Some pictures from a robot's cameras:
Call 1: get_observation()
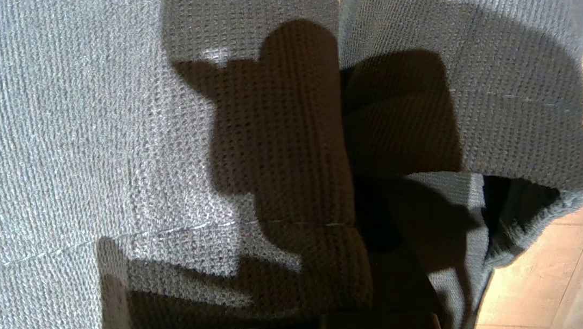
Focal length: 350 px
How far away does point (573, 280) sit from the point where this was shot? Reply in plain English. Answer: 0.515 m from the camera.
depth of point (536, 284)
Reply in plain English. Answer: I'd say 0.524 m.
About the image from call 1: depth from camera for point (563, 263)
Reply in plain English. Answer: Looks like 0.505 m.
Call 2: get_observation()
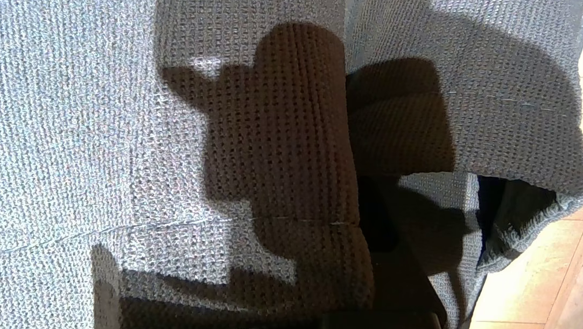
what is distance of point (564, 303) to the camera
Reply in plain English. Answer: Looks like 0.539 m.
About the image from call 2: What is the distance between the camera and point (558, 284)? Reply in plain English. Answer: The camera is 0.525 m from point (558, 284).
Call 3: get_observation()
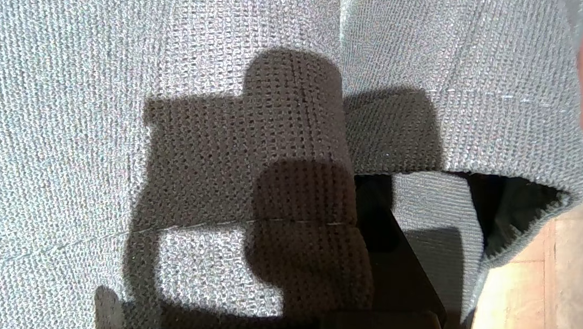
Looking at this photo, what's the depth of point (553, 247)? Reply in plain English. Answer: 0.565 m.
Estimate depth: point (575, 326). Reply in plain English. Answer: Depth: 0.567 m.
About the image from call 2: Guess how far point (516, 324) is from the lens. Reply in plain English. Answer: Roughly 0.559 m.
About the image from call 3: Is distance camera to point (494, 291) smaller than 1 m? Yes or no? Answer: Yes.
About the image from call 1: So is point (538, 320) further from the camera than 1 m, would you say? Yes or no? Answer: No.
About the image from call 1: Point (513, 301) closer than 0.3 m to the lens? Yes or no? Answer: No.
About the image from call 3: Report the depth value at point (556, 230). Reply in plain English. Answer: The depth is 0.565 m.
